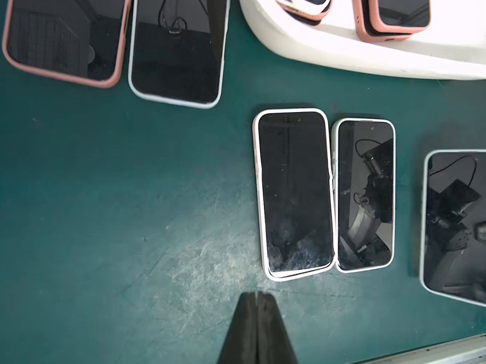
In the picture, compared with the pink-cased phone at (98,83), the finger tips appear lower.
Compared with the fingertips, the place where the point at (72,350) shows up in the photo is lower.
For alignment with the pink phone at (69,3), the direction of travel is left.
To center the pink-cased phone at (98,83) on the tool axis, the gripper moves 12.4 centimetres to the left and 5.8 centimetres up.
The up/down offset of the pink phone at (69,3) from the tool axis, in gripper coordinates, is 11.0 centimetres up.
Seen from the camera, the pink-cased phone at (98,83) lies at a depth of 19.1 centimetres.
